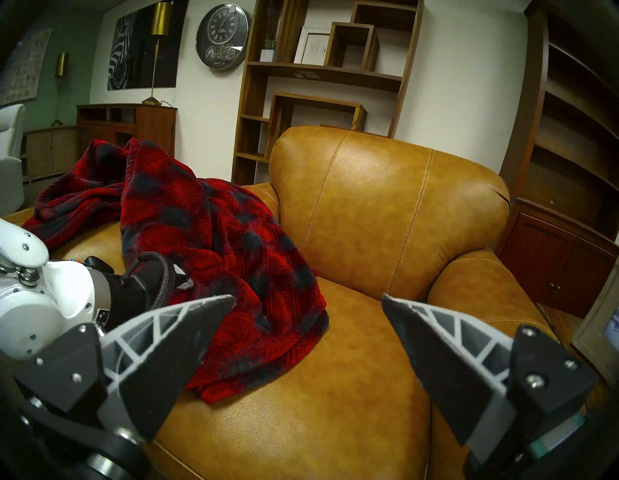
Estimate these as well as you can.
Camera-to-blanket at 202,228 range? Roughly 0.46 m
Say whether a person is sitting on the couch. No, nobody is.
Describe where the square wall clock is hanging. The wall clock is round, not square, and it hangs on the wall to the left of the shelving unit.
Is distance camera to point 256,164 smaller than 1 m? No
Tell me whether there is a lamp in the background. Yes, there is.
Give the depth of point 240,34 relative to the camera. Roughly 1.69 m
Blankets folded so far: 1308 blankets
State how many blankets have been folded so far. So far, 1308 blankets have been folded.
